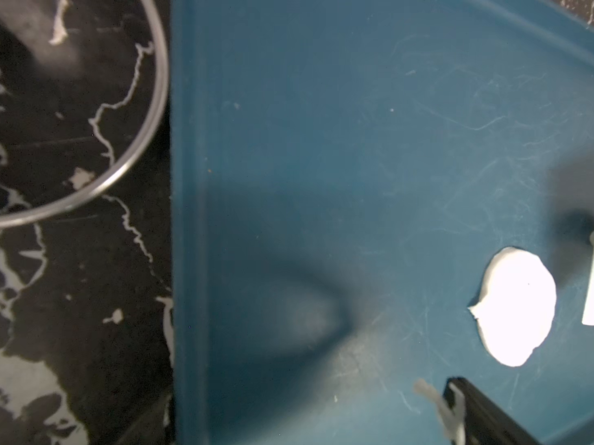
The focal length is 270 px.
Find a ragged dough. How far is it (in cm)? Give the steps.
Position in the image: (514, 309)
Endpoints: (493, 356), (537, 256)
Size in the image = √((537 − 493)² + (356 − 256)²) = 109 px
True size ≈ 6.2 cm
Distance from the camera = focal length × true size / size in the image = 270 × 6.2 / 109 = 15.4 cm
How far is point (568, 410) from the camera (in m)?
0.20
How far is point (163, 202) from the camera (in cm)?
9.3
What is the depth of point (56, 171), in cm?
8.1
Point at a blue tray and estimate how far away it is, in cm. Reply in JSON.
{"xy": [392, 137], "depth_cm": 12.4}
